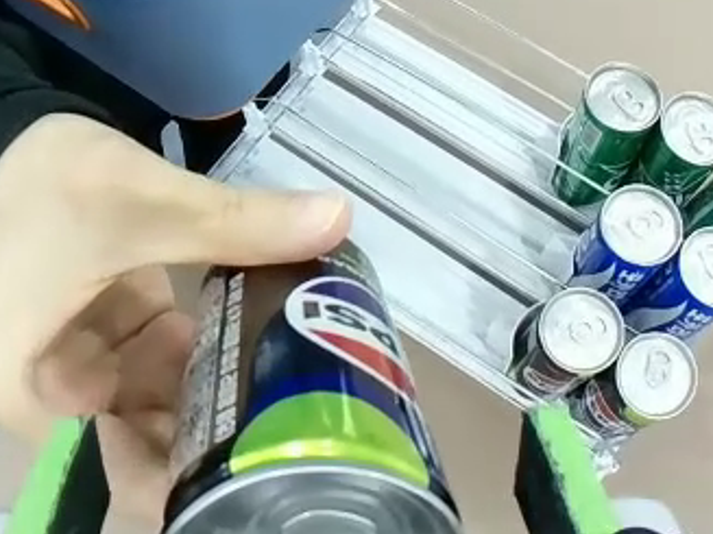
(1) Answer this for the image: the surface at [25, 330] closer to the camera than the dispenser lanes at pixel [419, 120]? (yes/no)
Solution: Yes.
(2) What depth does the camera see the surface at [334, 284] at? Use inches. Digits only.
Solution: 6.4
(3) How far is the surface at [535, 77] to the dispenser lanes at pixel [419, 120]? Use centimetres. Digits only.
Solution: 11.1
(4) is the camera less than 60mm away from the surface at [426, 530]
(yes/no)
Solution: No.
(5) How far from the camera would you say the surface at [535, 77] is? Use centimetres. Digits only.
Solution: 64.3
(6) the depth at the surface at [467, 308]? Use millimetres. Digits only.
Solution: 579
